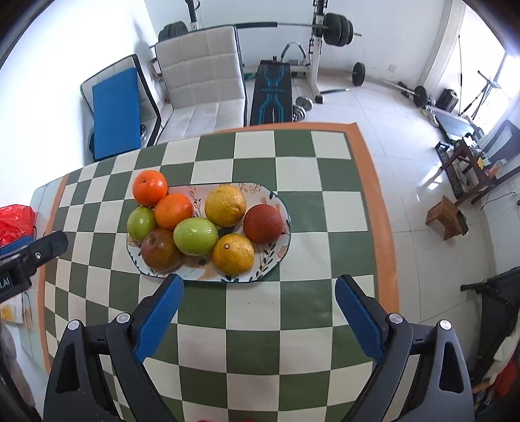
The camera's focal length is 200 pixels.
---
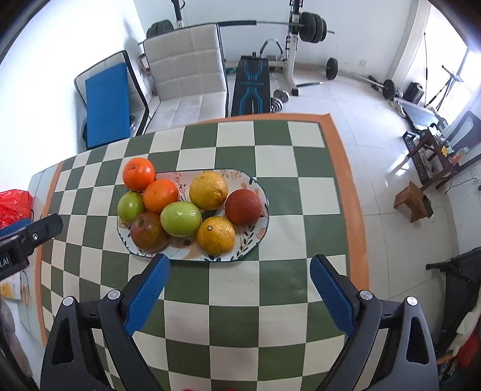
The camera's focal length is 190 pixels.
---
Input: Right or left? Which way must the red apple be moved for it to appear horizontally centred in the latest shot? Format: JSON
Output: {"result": "right"}
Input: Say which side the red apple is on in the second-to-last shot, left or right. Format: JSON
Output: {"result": "left"}
